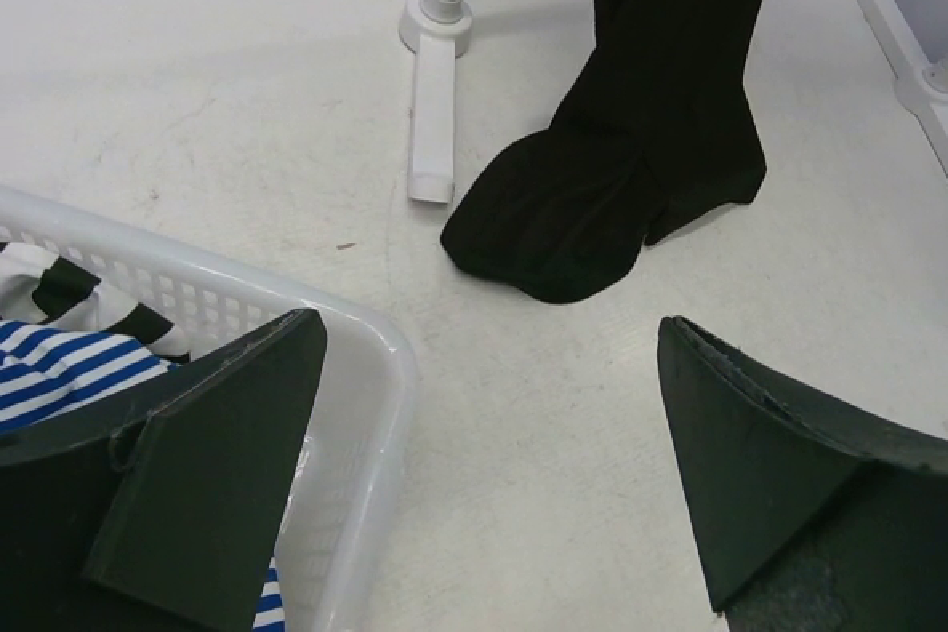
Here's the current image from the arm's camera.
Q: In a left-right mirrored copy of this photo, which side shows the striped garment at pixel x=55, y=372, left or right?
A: Right
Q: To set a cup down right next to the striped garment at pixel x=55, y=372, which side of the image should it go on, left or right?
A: Left
